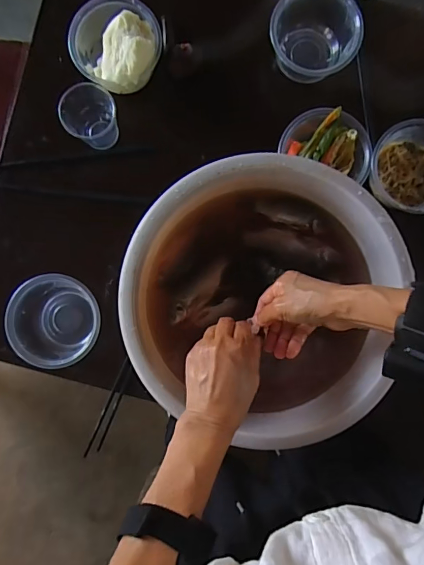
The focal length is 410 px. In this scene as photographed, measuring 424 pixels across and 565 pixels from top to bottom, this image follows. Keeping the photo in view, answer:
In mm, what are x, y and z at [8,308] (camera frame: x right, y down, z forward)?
(-253, 32, 504)

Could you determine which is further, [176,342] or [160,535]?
[176,342]

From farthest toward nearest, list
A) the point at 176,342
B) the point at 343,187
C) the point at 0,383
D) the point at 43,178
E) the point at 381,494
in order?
1. the point at 0,383
2. the point at 43,178
3. the point at 176,342
4. the point at 343,187
5. the point at 381,494

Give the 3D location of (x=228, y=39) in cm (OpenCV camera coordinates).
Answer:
(2.3, -33.6, 56.9)

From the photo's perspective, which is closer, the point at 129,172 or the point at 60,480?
the point at 129,172

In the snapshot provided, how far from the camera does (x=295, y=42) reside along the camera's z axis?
57.4 centimetres

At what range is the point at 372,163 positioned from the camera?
514mm

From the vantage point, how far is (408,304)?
1.072 ft

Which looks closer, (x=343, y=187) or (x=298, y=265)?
(x=343, y=187)

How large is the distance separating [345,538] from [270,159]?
35.3 cm

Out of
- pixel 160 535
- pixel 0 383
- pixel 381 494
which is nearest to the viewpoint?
pixel 160 535

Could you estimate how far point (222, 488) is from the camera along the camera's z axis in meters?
0.473

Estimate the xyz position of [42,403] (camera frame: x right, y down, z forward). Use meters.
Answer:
(-0.495, 0.353, 1.180)

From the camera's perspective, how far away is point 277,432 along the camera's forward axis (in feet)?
1.437

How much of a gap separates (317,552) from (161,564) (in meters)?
0.107

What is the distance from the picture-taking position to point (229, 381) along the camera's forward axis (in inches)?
14.70

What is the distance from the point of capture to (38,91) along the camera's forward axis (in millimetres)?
576

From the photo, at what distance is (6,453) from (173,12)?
3.984 feet

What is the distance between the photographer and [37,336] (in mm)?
553

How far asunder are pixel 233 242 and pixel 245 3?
0.335 m

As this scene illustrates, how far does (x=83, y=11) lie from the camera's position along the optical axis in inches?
19.57

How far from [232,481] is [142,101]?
0.516 m

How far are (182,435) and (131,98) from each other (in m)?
0.452
